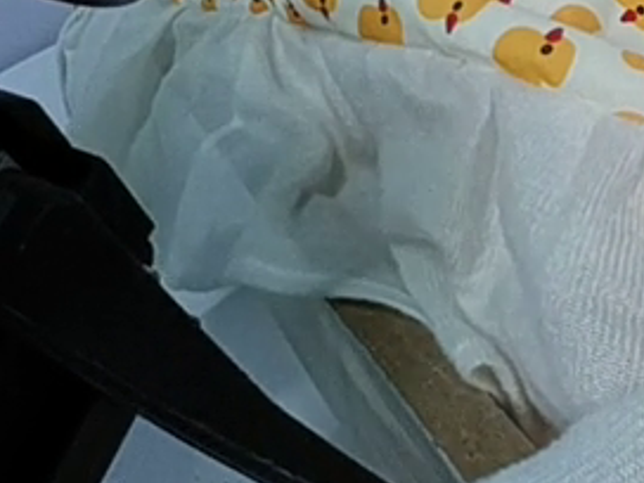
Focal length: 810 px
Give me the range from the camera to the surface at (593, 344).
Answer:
10.3 cm
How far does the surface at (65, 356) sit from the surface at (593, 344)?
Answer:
7.4 cm
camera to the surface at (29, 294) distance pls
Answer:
11.3 cm
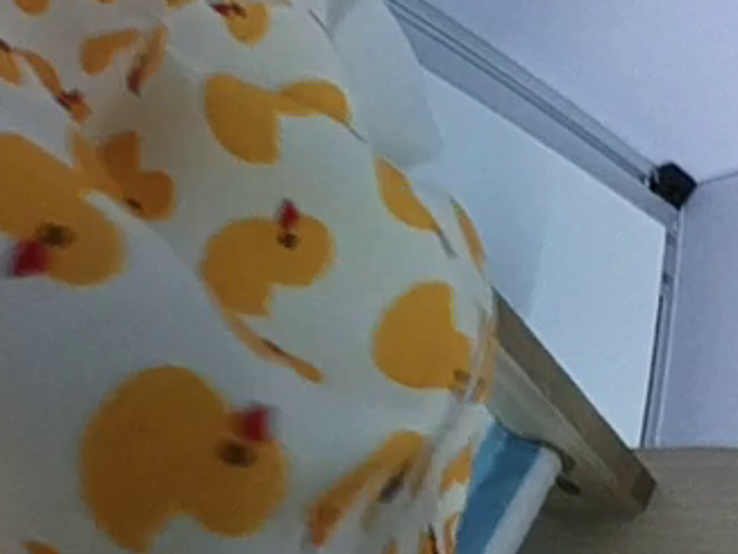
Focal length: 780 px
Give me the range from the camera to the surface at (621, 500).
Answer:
24.9 cm
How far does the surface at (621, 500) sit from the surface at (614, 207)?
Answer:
24.7 cm
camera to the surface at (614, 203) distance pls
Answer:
45.8 cm
